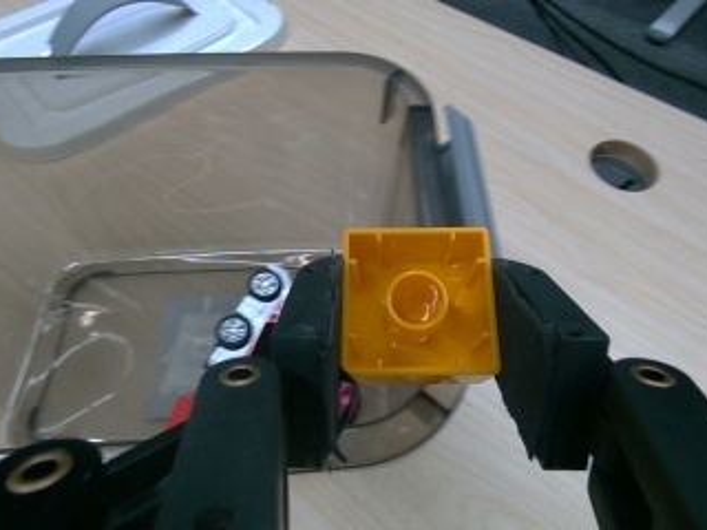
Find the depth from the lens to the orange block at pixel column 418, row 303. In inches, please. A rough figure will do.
4 in

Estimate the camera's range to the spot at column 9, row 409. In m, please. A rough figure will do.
0.26 m

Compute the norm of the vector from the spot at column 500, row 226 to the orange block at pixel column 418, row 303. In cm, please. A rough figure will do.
23 cm

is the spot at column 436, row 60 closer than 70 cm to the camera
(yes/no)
Yes

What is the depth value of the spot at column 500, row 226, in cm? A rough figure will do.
31 cm

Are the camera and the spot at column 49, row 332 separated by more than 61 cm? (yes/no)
No

